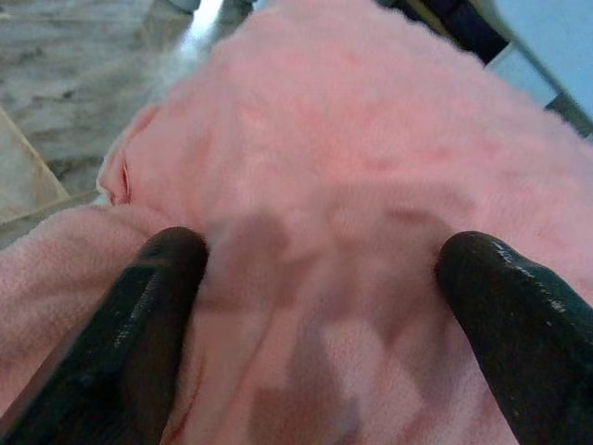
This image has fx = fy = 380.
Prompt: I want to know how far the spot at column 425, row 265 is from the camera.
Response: about 10.4 centimetres

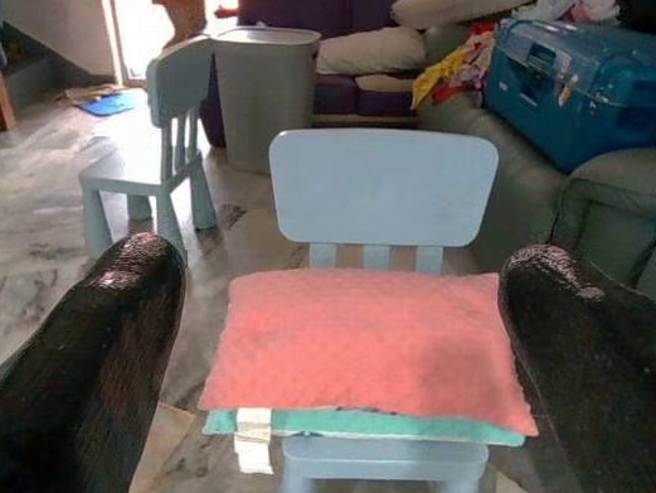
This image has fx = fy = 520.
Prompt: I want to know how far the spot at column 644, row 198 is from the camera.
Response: about 87.8 centimetres

